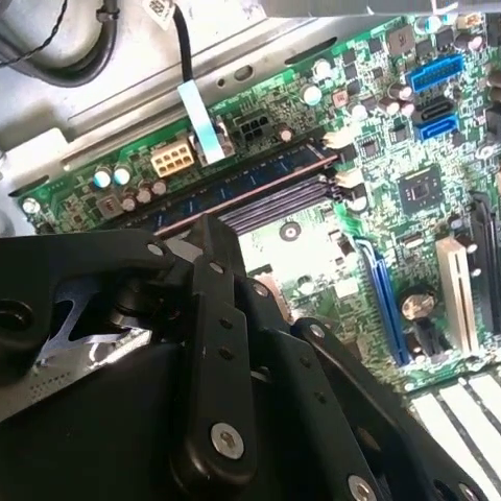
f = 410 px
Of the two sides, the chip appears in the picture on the right.
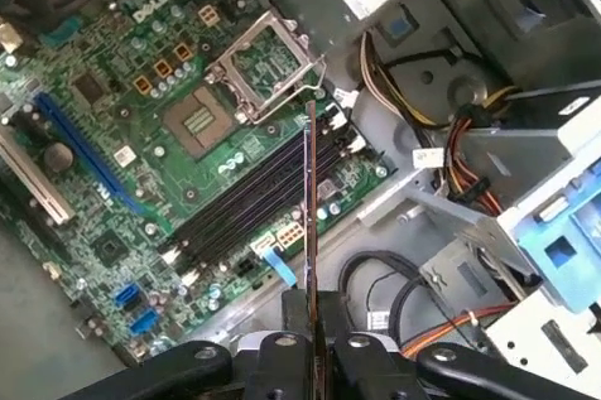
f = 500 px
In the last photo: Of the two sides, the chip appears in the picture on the left.
